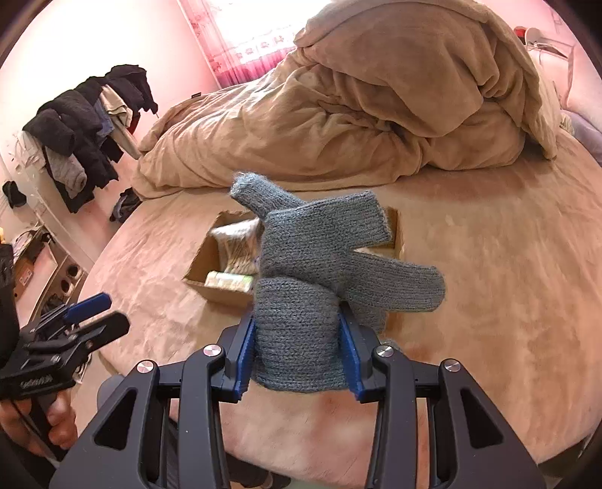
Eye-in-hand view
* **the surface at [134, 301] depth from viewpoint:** 37 cm
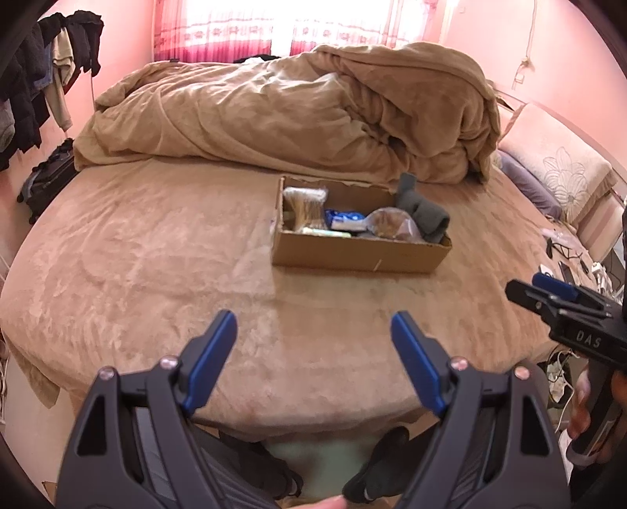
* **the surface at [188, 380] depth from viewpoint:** 7 cm
